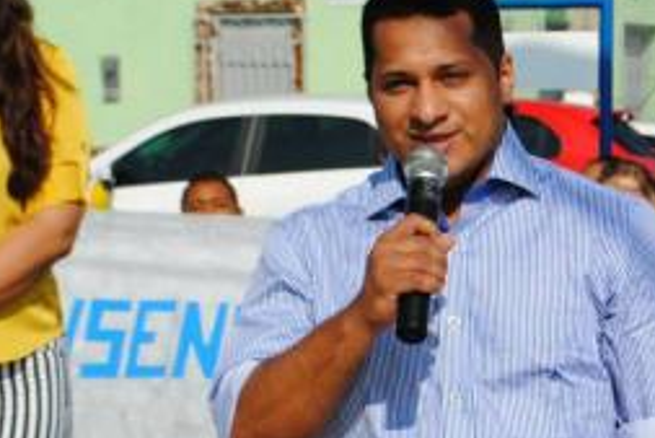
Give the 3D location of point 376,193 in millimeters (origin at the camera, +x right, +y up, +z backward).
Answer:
(67, 35, -3491)

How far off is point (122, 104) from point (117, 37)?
95 centimetres

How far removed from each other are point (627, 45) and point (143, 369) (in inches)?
1180

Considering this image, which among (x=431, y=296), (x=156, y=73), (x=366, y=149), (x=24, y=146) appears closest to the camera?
(x=431, y=296)

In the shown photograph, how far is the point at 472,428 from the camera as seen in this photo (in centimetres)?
334

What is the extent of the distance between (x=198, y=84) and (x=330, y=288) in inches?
1186

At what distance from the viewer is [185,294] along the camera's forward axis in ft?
27.3

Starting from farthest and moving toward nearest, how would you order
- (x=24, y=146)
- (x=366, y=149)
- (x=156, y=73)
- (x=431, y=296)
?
(x=156, y=73) > (x=366, y=149) > (x=24, y=146) > (x=431, y=296)

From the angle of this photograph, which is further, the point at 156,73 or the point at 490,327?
the point at 156,73

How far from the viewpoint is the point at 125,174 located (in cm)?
1967

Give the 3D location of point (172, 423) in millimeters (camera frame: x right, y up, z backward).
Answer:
(-498, -655, -8230)

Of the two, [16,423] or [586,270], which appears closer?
[586,270]

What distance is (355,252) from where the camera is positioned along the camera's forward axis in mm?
3461

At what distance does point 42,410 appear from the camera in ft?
16.7

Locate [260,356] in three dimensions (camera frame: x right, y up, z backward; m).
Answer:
(-0.09, -0.18, -3.45)

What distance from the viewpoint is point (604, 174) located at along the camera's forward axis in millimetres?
8632

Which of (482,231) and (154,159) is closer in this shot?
(482,231)

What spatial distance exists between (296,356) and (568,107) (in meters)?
16.1

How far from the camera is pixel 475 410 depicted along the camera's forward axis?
3341 millimetres

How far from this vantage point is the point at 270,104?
1998cm

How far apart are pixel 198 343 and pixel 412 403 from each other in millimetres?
4963

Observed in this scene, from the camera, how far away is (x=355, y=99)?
20.4m

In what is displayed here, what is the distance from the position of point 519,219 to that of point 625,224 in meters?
0.15
